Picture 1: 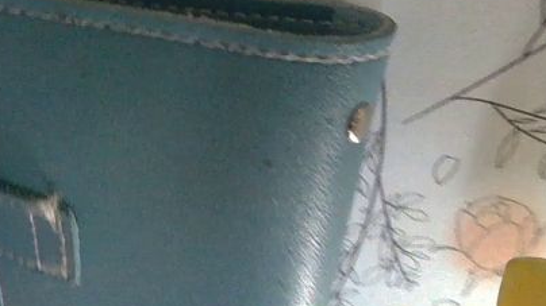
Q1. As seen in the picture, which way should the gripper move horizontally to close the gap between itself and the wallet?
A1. left

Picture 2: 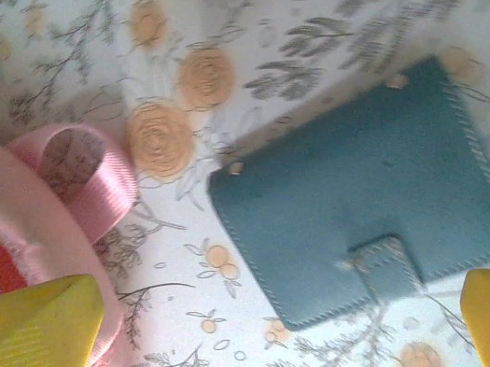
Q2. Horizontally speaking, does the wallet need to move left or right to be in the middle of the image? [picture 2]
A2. left

